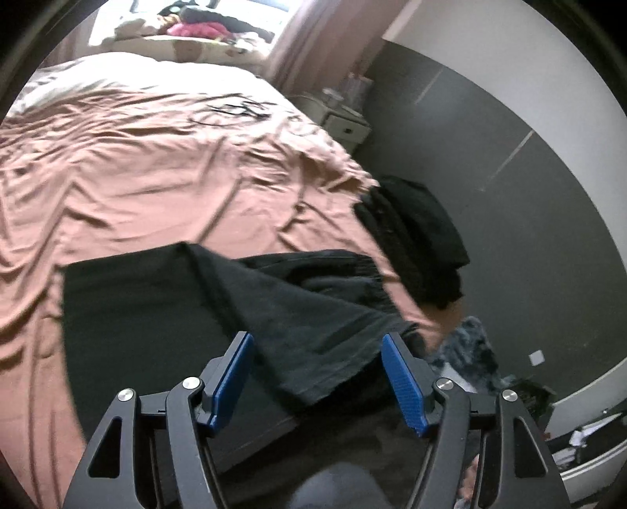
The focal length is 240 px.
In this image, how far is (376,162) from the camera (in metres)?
1.54

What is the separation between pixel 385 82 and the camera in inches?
50.30

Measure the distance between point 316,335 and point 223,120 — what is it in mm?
627

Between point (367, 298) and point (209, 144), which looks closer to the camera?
point (367, 298)

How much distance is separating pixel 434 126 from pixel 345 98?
641 millimetres

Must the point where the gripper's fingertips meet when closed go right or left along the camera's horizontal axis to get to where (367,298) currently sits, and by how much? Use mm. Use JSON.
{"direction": "right", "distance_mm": 83}

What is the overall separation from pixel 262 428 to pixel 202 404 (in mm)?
180

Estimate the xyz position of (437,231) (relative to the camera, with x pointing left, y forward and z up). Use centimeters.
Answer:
(-27.6, 48.6, 8.8)

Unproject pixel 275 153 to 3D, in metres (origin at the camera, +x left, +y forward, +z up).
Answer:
(0.098, 0.531, 0.288)

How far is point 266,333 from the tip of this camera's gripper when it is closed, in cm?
14.5

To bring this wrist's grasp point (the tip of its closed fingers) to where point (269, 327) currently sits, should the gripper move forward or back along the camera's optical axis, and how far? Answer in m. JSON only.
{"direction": "forward", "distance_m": 0.136}

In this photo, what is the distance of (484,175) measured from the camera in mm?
1025

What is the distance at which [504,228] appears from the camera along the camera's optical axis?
1014 millimetres

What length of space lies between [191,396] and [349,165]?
2.578 feet

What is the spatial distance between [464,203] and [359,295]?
3.988ft

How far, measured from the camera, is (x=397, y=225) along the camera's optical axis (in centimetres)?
49.6

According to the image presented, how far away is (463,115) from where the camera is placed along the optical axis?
994 mm

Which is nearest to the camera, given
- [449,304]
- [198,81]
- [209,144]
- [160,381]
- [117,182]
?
[160,381]

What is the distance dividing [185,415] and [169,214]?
14.50 inches

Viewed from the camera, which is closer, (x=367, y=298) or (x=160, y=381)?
(x=160, y=381)

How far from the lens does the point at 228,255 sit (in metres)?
0.34

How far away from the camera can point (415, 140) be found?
1.29 meters

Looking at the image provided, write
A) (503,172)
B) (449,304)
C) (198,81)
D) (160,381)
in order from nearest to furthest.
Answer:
(160,381) < (449,304) < (198,81) < (503,172)

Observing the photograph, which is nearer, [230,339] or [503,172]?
[230,339]

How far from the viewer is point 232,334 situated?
25.6 cm

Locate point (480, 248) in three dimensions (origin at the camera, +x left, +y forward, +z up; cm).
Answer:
(-96.1, 115.1, 13.3)

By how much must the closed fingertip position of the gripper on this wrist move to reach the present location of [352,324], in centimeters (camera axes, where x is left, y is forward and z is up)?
(-5.0, 18.6, -3.8)
